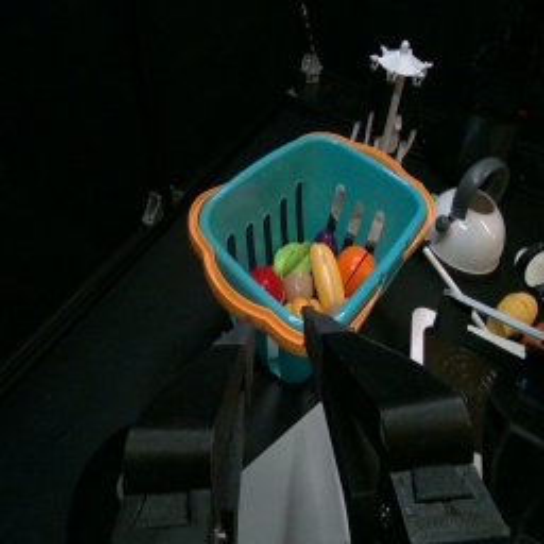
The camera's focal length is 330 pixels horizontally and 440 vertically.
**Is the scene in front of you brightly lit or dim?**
It is dim, with much of the background lost in darkness.

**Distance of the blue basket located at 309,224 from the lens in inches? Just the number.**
19.6

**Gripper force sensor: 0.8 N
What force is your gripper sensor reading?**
My gripper force sensor reads 0.8 N.

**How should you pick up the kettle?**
Grip it by its dark top handle.

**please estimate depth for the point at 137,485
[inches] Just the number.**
2.7

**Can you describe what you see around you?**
A teal basket with an orange rim sits on a dark surface, holding colourful objects that look like toy fruit and vegetables. To the right are a white kettle with a dark handle and some other kitchen-like items, and behind the basket is a white stand with utensils around it. My black gripper fingers are in the foreground.

